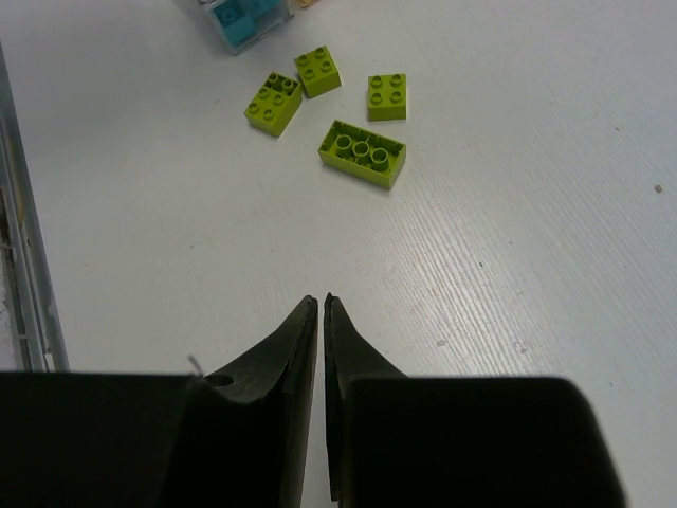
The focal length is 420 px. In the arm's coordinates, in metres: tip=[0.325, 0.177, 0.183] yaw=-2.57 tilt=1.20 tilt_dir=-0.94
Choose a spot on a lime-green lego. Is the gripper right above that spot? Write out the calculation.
Lime-green lego: at (351, 148)
Spot straight below the gripper: (362, 351)
Offset right in the picture ≈ -0.006 m
Offset up in the picture ≈ 0.159 m
Picture right, in the arm's axes = (cos(yaw), sin(yaw)) = (cos(-2.57), sin(-2.57)) = (-0.841, -0.541)
Picture up, in the arm's axes = (-sin(yaw), cos(yaw)) = (0.541, -0.841)
Move = offset right * picture right + offset up * picture up = -0.006 * (-0.841, -0.541) + 0.159 * (0.541, -0.841) = (0.091, -0.130) m
Target = tip + move = (0.325, 0.177) + (0.091, -0.130) = (0.416, 0.047) m
Distance to move = sqrt(0.091^2 + (-0.130)^2) = 0.159 m
Lined up (within 0.02 m)? 0.159 >= 0.02, so no
